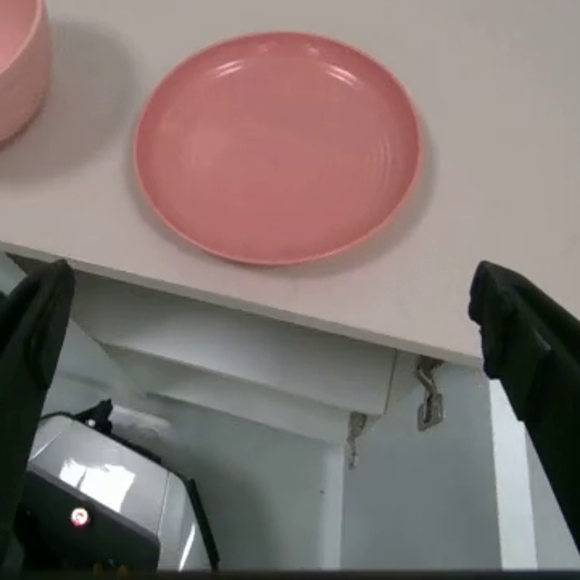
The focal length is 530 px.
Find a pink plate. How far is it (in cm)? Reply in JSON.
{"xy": [279, 139], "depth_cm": 33.5}
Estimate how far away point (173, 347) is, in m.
0.66
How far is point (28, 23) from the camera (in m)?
0.33
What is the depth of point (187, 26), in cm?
38.1
